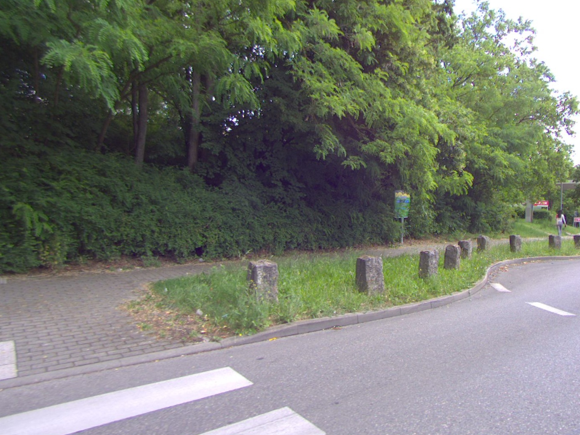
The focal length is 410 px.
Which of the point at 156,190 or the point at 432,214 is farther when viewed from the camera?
the point at 432,214

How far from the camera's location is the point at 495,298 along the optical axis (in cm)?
712

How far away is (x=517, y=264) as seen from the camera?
11.7m

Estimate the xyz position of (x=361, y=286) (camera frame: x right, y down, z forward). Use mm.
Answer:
(1155, 1070, 6610)

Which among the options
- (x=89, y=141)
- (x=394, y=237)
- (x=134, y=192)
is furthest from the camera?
(x=394, y=237)

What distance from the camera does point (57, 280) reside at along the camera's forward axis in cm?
678

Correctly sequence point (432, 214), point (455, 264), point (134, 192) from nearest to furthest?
point (134, 192), point (455, 264), point (432, 214)

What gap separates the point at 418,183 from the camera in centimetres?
1036

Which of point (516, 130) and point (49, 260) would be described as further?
point (516, 130)

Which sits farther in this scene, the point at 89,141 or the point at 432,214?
the point at 432,214

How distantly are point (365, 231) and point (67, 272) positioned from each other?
878 centimetres

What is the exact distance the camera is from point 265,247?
10803 mm

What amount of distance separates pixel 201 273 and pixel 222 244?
9.49 ft

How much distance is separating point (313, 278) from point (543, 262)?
911cm

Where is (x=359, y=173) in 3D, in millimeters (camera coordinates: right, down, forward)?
(2324, -1393, 13543)

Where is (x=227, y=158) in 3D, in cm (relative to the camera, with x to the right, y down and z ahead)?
(-165, -151, 1133)

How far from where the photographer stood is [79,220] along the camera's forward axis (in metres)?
7.75

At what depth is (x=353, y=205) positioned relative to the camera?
13217 millimetres

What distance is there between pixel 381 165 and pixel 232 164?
441 cm

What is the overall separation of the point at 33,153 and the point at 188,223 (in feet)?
10.0

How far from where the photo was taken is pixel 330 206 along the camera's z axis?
12.4 metres

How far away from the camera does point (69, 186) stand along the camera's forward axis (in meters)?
7.78

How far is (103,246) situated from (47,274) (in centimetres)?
122
